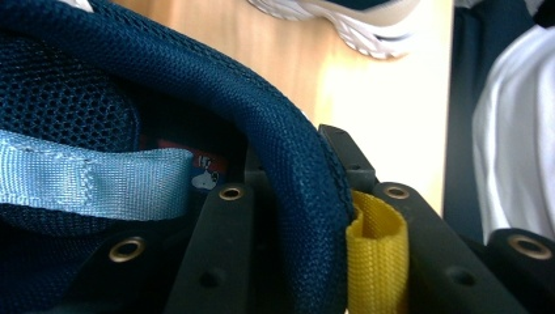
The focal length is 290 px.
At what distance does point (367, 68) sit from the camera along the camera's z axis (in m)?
0.301

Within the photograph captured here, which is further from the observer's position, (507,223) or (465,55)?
(465,55)

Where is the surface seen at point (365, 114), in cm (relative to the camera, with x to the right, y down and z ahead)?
(9.3, -4.5, 30.0)

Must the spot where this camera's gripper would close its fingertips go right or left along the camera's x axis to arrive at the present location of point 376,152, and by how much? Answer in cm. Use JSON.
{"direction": "right", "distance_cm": 9.3}

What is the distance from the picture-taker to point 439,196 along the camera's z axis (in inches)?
11.34

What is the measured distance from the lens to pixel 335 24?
295mm

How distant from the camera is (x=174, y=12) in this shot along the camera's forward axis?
1.089 ft

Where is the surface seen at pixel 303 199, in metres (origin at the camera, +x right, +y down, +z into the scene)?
(0.006, 0.010, 0.069)

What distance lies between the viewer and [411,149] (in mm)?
293

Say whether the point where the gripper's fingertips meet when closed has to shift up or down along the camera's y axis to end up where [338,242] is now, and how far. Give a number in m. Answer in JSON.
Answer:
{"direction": "down", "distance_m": 0.018}

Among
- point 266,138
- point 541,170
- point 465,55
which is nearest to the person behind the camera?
point 266,138

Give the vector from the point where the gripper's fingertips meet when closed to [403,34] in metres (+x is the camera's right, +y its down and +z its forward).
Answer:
(0.113, -0.121, 0.163)

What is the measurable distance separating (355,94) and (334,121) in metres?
0.035

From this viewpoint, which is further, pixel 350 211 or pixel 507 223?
pixel 507 223

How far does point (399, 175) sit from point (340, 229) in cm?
25.2

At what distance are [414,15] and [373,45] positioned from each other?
0.043m

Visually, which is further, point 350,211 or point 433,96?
point 433,96

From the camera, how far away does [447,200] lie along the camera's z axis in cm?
31.4

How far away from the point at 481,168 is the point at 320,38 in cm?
22.9

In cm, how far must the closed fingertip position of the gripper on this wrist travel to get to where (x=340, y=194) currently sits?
4.0

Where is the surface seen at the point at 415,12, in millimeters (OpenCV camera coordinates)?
(129, -135, 263)

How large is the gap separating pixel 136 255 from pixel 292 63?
28.5cm

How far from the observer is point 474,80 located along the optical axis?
0.324 metres

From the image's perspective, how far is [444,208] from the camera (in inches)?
12.36

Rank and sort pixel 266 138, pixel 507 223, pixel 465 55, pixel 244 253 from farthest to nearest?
pixel 465 55 → pixel 507 223 → pixel 266 138 → pixel 244 253

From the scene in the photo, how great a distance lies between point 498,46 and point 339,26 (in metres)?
0.197

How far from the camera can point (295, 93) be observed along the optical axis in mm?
310
